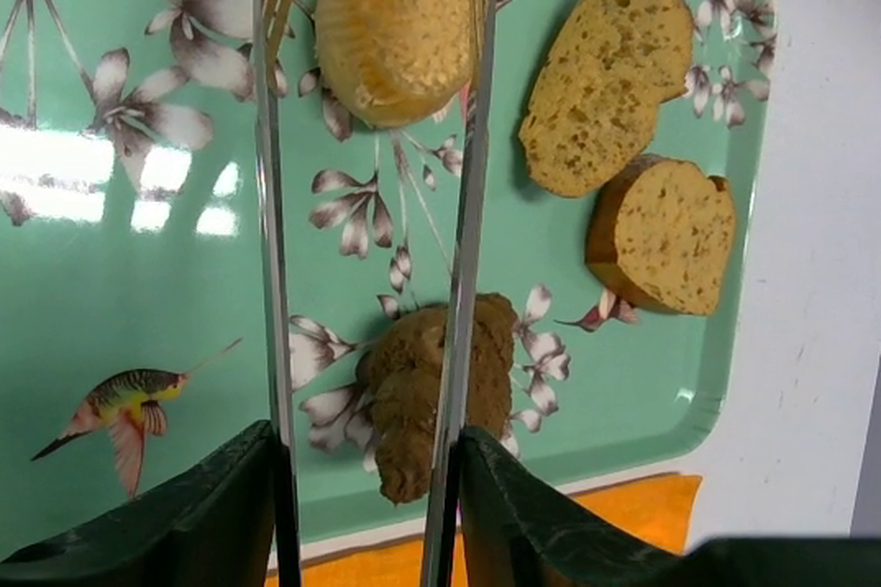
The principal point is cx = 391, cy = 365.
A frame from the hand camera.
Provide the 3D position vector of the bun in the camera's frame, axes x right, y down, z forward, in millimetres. [1, -116, 228]
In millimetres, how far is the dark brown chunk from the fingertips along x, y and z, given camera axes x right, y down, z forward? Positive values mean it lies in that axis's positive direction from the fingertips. [17, -9, 97]
